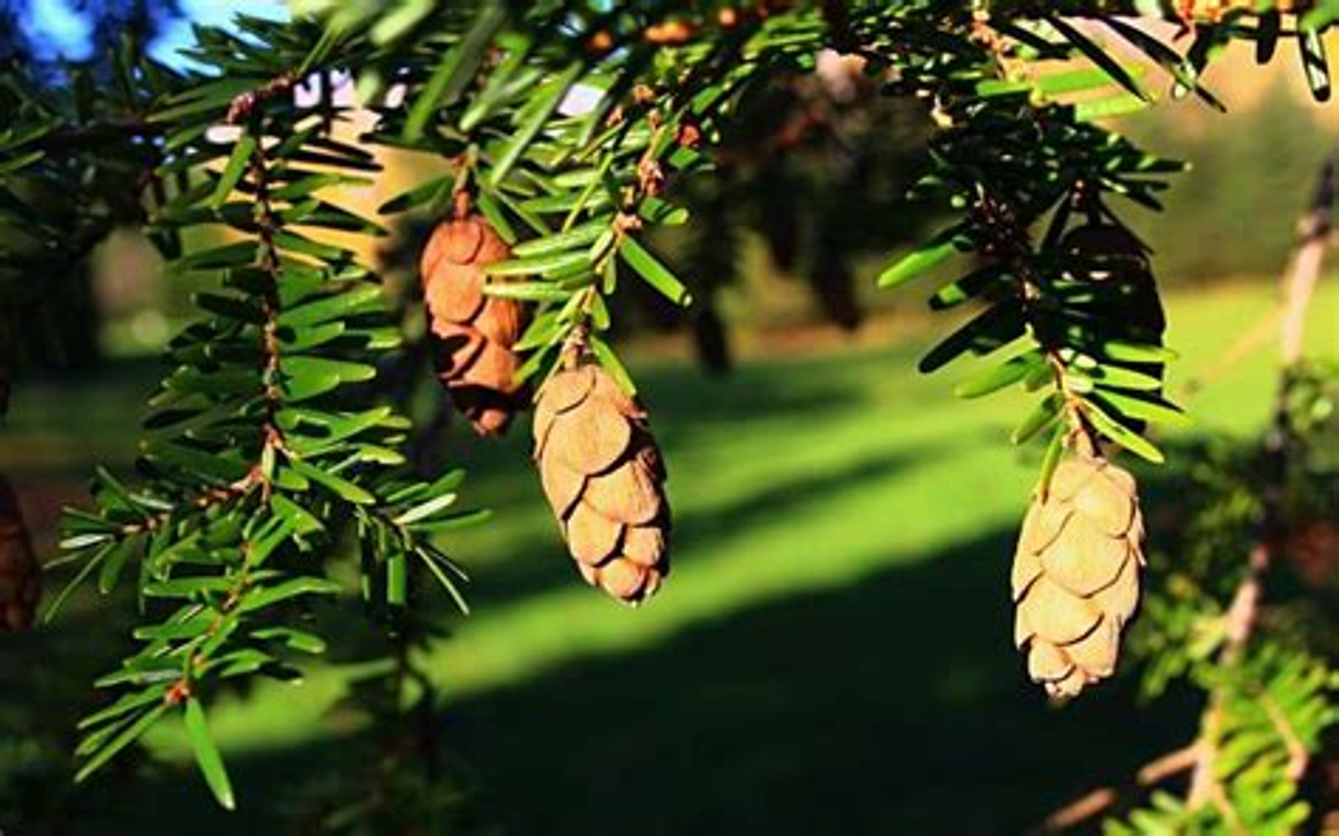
camera distance difference the pine cone at (1077, 574) vs the leaf at (532, 122):
33 mm
depth reading for the small pine cone at (603, 481):
245 mm
the point at (1026, 131) depth:
257 mm
direct distance the leaf at (532, 122)–the small pine cone at (603, 481):
49 mm
the point at (233, 605) range from camera:
252 mm
